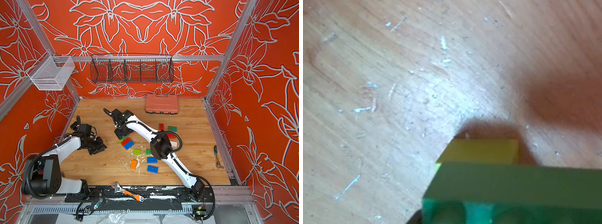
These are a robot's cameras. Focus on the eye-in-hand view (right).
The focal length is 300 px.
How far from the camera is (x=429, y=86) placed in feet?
0.475

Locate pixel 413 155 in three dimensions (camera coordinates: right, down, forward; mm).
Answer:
(-17, 19, 162)

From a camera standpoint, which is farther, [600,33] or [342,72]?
[342,72]

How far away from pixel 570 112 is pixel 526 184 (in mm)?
52

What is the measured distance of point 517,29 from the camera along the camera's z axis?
11.9 cm

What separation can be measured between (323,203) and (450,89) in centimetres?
9.9

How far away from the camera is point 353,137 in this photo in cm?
17.1

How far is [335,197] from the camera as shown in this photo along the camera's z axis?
0.190m

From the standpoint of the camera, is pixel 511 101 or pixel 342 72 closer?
pixel 511 101

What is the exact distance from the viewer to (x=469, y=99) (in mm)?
140

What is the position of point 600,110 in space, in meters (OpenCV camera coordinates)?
(0.063, 0.001, 0.118)

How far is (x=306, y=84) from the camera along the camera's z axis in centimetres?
17.0

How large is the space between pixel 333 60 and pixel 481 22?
0.245ft

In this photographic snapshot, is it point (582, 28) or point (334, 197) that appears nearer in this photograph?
point (582, 28)

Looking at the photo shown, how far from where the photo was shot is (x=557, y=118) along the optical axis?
127mm

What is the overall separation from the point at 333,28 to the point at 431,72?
4.9 centimetres

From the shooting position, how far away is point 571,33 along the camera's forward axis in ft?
0.365

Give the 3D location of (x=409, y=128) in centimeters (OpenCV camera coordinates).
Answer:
(-1.8, 0.6, 15.7)

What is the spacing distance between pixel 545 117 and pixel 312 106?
116 mm

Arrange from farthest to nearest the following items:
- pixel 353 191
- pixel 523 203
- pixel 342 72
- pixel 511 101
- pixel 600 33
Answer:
pixel 353 191 → pixel 342 72 → pixel 511 101 → pixel 600 33 → pixel 523 203

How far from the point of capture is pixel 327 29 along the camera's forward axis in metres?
0.154

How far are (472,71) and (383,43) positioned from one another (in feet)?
0.140

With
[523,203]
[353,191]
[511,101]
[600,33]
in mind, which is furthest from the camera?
[353,191]
